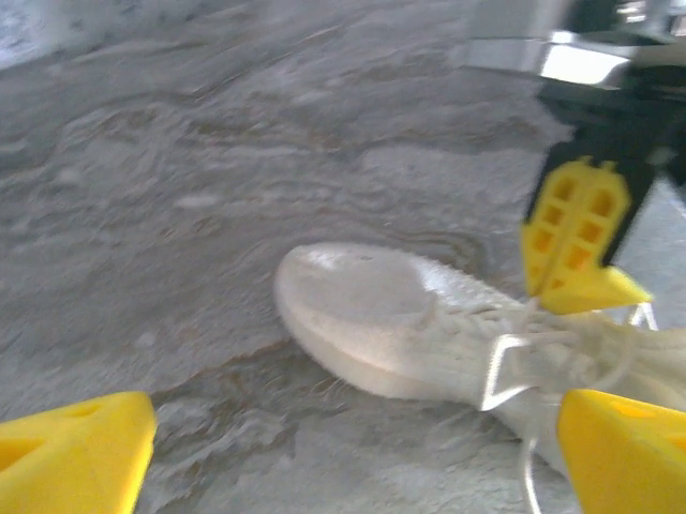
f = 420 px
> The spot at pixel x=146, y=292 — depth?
About 279 mm.
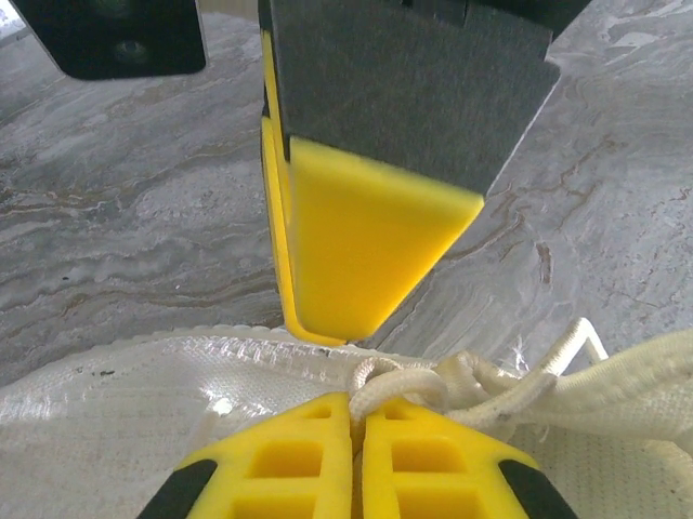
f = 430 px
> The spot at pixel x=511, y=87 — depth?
About 74 mm.
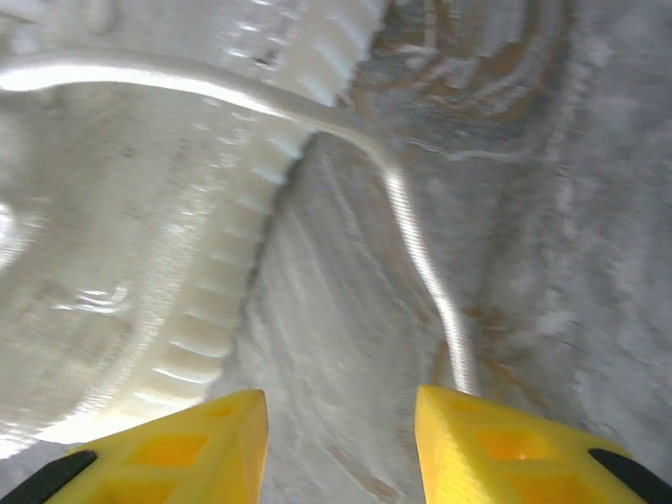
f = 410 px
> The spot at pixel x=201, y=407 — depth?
About 80 mm.
